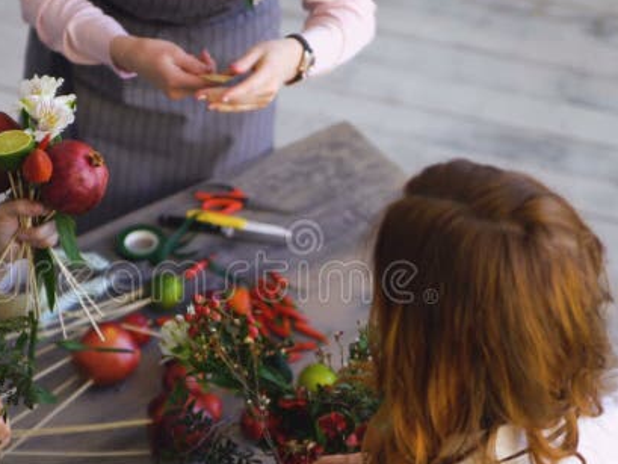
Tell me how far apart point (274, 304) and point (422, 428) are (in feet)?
2.03

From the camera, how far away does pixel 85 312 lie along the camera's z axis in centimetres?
164

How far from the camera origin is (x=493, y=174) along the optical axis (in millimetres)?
1155

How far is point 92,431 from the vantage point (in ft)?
5.46

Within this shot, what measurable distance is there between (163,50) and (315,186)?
0.37 meters

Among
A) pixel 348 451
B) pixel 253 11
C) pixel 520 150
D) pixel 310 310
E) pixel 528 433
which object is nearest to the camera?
pixel 528 433

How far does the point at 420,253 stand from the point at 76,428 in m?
0.72

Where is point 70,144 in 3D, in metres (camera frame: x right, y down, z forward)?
(-0.30, -0.11, 1.44)

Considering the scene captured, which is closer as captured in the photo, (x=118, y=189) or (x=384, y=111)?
(x=118, y=189)

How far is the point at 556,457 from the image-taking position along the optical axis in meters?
1.19

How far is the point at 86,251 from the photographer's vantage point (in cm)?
188

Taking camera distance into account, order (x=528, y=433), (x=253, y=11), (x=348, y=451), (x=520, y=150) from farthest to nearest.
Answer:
1. (x=520, y=150)
2. (x=253, y=11)
3. (x=348, y=451)
4. (x=528, y=433)

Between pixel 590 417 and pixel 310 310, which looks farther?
pixel 310 310

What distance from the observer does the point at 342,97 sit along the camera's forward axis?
3707 millimetres

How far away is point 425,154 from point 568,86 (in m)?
0.57

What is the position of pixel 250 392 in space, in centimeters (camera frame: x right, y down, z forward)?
(-8, 22, 155)

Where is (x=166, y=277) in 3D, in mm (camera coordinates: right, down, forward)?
(-230, 73, 1840)

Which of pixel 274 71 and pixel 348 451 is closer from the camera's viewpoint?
pixel 348 451

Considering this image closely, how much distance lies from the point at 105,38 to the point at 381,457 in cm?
107

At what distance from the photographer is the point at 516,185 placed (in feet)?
3.75

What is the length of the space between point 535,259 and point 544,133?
257 cm

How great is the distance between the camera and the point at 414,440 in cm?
119

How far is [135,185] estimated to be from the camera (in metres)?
2.30
